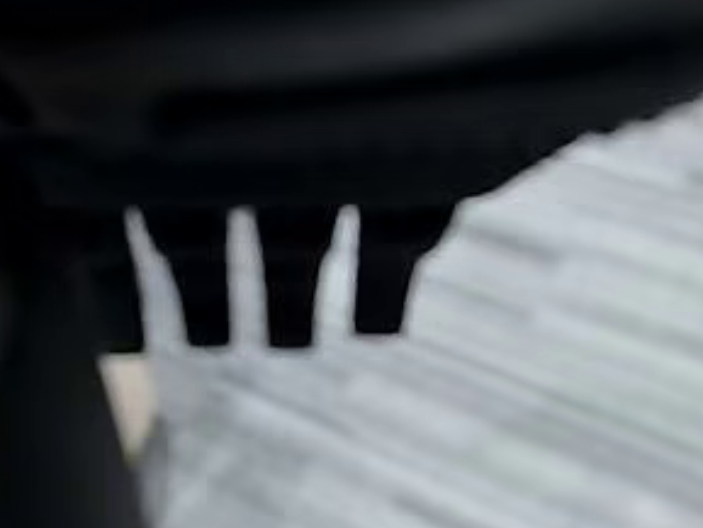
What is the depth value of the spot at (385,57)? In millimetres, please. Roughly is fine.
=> 55 millimeters
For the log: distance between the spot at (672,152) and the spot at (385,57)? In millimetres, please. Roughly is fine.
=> 850 millimeters
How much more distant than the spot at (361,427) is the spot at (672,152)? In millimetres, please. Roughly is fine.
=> 133 millimeters
